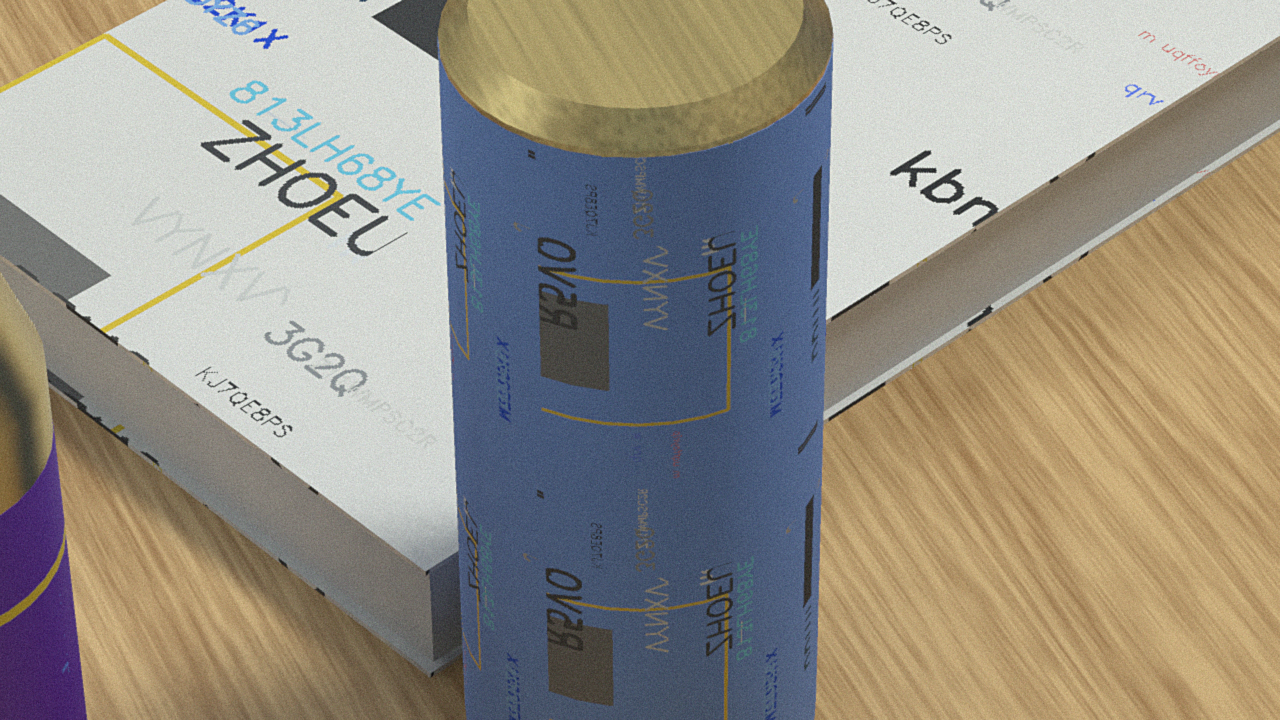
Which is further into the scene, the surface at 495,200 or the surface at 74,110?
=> surface at 74,110
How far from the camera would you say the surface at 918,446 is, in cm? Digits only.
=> 75.9
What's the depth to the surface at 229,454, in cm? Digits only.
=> 73.9
